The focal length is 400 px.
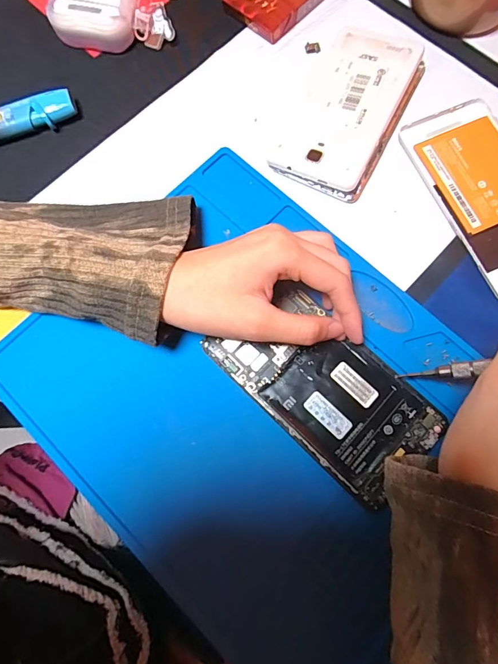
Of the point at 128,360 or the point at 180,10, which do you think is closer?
the point at 128,360

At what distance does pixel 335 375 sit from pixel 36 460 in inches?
13.41

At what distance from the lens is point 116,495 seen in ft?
0.82

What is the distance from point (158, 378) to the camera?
26.7 centimetres

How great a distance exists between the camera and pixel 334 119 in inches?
11.14

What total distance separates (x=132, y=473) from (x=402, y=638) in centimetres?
16.6

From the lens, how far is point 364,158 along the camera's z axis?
270 mm

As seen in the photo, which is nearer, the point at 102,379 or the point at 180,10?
the point at 102,379

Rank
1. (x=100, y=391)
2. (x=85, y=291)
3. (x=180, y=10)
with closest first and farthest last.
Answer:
(x=85, y=291) → (x=100, y=391) → (x=180, y=10)

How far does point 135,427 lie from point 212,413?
0.158 feet

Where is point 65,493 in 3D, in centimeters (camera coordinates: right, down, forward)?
(-17.7, 15.7, 41.5)

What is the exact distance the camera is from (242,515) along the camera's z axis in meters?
0.24

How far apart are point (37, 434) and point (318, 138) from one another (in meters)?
0.27

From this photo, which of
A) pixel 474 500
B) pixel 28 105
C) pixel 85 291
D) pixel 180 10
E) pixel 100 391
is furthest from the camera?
pixel 180 10

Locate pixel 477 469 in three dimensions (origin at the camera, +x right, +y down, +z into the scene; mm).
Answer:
(101, 60, 171)

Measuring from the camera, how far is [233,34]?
32.3 centimetres

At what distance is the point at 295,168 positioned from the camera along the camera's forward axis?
0.28m

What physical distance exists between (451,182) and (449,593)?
251mm

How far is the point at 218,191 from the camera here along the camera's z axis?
0.29 meters

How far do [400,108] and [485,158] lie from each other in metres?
0.07

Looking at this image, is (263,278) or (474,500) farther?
(263,278)

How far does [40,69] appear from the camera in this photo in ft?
1.12

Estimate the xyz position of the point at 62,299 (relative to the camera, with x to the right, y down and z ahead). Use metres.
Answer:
(-0.112, -0.021, 0.253)
